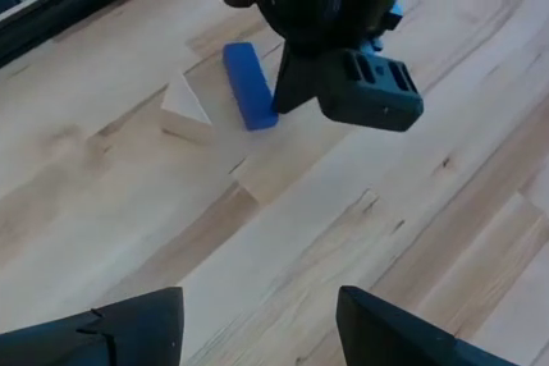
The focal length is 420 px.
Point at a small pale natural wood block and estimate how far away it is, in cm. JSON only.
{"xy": [183, 120], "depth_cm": 31.2}
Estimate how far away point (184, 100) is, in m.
0.31
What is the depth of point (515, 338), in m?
0.31
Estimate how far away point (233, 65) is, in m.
0.34
